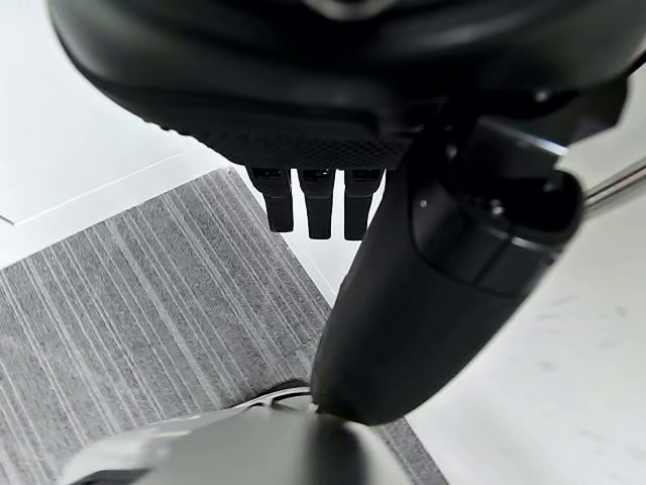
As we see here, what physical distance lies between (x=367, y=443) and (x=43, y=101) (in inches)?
20.71

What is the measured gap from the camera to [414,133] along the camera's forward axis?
0.175ft

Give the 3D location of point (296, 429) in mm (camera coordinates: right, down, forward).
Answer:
(-11, 45, 78)

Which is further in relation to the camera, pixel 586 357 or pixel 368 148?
pixel 586 357

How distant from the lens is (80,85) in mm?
374

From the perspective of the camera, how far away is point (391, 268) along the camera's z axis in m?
0.047

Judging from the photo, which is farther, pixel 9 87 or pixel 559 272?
pixel 9 87

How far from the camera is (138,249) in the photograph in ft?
1.942

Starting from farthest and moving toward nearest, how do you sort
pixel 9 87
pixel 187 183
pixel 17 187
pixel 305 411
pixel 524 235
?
pixel 187 183 → pixel 17 187 → pixel 9 87 → pixel 305 411 → pixel 524 235

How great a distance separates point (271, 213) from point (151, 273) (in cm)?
55.3

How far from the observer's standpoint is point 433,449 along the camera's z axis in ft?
1.749

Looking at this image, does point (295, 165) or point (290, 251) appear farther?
point (290, 251)

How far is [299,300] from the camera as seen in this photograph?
61.7cm

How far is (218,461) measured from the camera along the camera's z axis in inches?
3.00

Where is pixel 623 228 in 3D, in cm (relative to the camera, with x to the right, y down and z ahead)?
(11.1, -1.1, 11.7)

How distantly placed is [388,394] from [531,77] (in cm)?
5.9

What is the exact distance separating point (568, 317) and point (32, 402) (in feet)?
2.435

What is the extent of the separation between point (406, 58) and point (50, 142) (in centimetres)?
56.8

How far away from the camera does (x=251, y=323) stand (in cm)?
58.8

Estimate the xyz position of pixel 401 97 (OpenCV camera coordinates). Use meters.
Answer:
(0.010, -0.024, 0.045)

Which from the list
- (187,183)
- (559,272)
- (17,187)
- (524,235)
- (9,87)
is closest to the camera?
(524,235)

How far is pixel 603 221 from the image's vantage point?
0.121 m

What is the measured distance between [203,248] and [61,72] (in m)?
0.337
